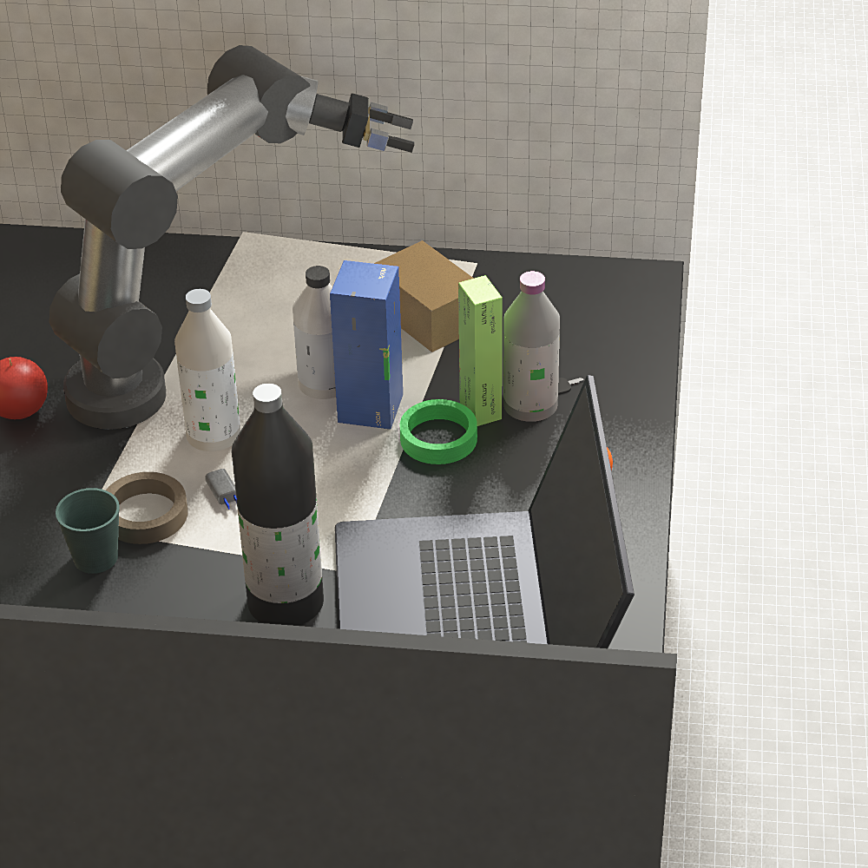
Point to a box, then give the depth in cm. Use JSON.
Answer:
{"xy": [367, 344], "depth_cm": 260.7}

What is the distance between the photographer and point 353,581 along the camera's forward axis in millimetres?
2468

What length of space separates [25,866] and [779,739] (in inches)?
48.57

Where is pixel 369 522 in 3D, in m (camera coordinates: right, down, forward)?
(-0.077, 0.105, 2.544)

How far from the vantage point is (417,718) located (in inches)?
86.67

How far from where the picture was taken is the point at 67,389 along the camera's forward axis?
2707 millimetres

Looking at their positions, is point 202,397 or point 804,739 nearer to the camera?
point 202,397

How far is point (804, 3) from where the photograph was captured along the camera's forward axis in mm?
4850

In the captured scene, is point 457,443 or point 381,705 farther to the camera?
point 457,443

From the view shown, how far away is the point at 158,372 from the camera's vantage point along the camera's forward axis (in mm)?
2729

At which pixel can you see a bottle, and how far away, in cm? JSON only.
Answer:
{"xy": [207, 377], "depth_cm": 258.7}

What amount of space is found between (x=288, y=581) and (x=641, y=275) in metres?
0.80

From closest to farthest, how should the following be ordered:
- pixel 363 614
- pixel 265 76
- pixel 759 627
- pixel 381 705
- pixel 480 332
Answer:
pixel 381 705
pixel 363 614
pixel 480 332
pixel 265 76
pixel 759 627

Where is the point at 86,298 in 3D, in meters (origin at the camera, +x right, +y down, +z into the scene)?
(-0.425, -0.166, 2.615)

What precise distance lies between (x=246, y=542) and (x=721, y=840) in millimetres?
1031

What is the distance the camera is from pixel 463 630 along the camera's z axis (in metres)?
2.41

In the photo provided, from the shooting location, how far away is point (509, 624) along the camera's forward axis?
2412mm

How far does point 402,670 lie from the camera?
2.16 meters

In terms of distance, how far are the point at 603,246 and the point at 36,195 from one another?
32.97 inches
